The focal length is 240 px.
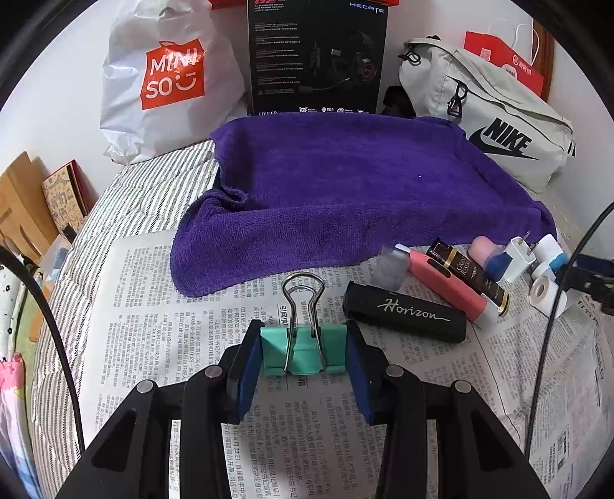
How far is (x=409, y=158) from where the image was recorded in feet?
0.82

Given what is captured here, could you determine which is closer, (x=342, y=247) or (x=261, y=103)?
(x=342, y=247)

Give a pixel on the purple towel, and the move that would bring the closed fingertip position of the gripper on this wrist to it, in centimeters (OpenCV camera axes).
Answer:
(338,184), offset (3.2, -11.0, 7.5)

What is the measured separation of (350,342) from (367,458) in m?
0.06

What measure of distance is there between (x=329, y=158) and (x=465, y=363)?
0.23 m

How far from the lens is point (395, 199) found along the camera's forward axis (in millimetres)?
195

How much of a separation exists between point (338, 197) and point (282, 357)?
14.1 cm

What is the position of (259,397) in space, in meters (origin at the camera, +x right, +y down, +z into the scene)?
(-0.022, 0.066, 0.104)

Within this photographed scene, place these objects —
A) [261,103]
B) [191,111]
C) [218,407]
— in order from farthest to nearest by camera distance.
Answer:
[261,103], [191,111], [218,407]

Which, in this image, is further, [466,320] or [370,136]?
[370,136]

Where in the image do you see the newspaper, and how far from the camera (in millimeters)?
[154,307], 132 millimeters

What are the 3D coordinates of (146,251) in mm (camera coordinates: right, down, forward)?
(-126, -12, 159)

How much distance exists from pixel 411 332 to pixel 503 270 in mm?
98

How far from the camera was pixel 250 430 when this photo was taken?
0.09 metres

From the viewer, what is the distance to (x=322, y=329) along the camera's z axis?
0.11 meters

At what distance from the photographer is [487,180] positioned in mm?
228

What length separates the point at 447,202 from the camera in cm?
19.7

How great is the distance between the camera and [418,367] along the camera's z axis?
11.2cm

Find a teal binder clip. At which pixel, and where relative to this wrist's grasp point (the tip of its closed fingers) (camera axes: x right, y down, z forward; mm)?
(307, 351), offset (2, 6, -23)

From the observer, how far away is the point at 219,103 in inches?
10.11
